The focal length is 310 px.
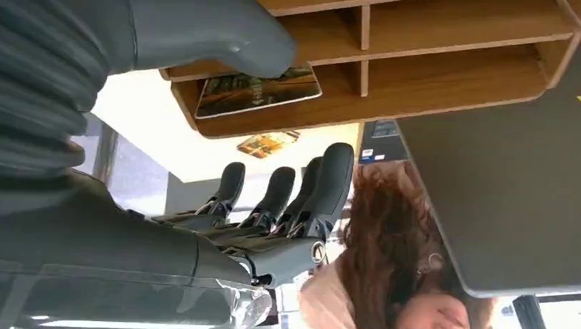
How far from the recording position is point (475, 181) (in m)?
0.199

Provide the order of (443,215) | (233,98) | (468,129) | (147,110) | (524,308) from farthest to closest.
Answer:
(524,308), (147,110), (468,129), (443,215), (233,98)

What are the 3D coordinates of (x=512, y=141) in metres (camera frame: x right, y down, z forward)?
(0.161, -0.016, 0.219)

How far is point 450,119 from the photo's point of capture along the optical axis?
247mm

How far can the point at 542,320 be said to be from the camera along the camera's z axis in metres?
2.827

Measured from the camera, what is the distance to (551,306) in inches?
114.99

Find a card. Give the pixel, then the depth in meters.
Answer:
[260,91], 0.140 meters

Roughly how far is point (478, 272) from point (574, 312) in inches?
158.54

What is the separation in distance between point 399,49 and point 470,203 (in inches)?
4.21

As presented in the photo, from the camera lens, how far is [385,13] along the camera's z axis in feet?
0.520

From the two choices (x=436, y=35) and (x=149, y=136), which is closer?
(x=436, y=35)

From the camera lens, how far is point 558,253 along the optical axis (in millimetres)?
157

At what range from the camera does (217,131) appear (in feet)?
0.586

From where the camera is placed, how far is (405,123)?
0.829ft

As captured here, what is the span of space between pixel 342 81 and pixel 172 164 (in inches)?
16.98

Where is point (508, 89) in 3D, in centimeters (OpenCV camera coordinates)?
(11.8, -4.0, 16.3)

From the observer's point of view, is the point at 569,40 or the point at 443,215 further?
the point at 443,215

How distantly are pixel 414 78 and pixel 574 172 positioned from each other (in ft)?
0.408
